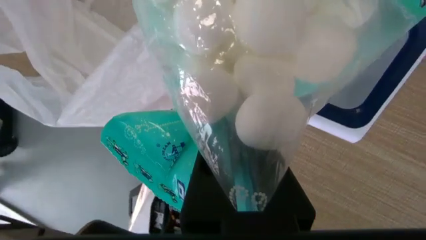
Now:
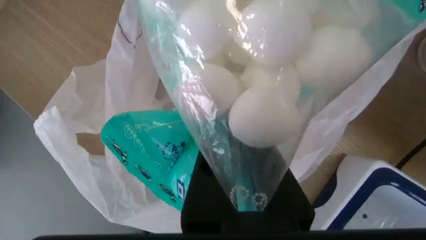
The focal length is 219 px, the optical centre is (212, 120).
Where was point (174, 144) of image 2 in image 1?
moved
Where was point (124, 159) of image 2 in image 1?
on the gripper
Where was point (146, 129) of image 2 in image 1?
moved
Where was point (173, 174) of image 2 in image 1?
moved
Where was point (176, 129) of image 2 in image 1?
moved
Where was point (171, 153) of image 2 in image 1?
moved
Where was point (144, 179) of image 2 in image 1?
on the gripper
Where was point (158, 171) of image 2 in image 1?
moved
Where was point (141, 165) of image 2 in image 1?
on the gripper
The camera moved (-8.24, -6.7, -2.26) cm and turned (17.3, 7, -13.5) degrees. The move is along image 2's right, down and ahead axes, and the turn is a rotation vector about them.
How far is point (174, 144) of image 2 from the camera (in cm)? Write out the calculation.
Match in image 1: it moved, so can't triangulate
Depth by eye ≈ 11.1 cm
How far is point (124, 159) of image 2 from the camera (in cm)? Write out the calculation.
Match in image 1: it moves with the camera, so can't triangulate
Depth by eye ≈ 11.4 cm
